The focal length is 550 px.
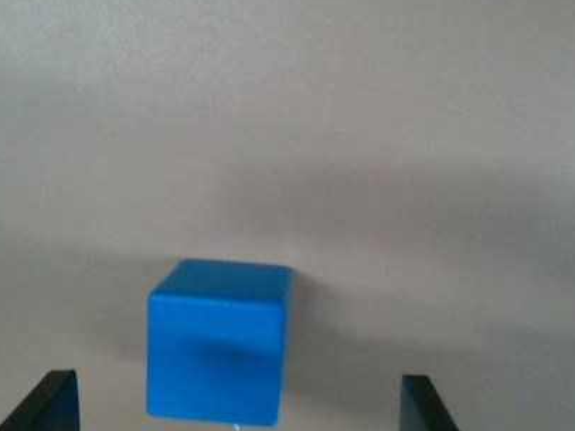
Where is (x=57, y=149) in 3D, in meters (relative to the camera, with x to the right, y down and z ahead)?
(-0.102, -0.029, 0.240)

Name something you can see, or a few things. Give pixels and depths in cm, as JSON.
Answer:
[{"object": "cube", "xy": [217, 340], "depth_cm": 20.4}]

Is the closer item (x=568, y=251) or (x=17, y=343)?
(x=568, y=251)

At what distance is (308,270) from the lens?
0.801 ft

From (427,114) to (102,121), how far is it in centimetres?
13.9

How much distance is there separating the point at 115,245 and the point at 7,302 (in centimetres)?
6.0

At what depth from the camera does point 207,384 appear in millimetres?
208

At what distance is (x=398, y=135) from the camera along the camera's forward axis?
230 millimetres

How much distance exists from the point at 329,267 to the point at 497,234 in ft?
0.242

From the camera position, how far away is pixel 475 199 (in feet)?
0.767

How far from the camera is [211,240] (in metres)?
0.244

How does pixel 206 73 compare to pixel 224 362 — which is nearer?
pixel 224 362

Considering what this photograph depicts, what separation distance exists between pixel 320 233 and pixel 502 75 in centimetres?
10.0

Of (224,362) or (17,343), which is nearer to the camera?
(224,362)

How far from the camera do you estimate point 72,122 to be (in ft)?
0.778

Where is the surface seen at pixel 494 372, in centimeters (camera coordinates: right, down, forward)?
(9.3, 7.0, 24.9)

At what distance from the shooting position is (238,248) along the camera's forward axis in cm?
24.4

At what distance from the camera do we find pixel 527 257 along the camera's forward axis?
0.779ft
